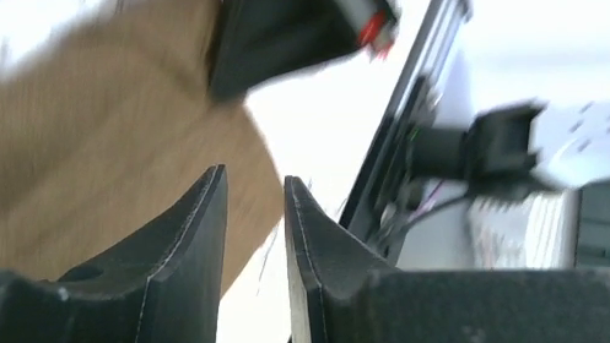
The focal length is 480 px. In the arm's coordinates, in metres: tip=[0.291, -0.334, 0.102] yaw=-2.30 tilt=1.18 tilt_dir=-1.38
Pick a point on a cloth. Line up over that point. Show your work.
Cloth: pixel (25, 180)
Spot straight below the gripper: (85, 165)
Gap right in the picture ≈ -0.026 m
Gap up in the picture ≈ -0.003 m
Picture right, in the arm's axes = (cos(yaw), sin(yaw)) = (cos(-2.30), sin(-2.30)) = (-0.666, -0.746)
Picture up, in the arm's axes = (-sin(yaw), cos(yaw)) = (0.746, -0.666)
Move = gap right * picture right + gap up * picture up = -0.026 * (-0.666, -0.746) + (-0.003) * (0.746, -0.666) = (0.015, 0.021) m
New position = tip + move = (0.291, -0.334) + (0.015, 0.021) = (0.306, -0.313) m
Distance to move = sqrt(0.015^2 + 0.021^2) = 0.026 m
Lined up to begin with (within 0.02 m)? 0.026 >= 0.02, so no
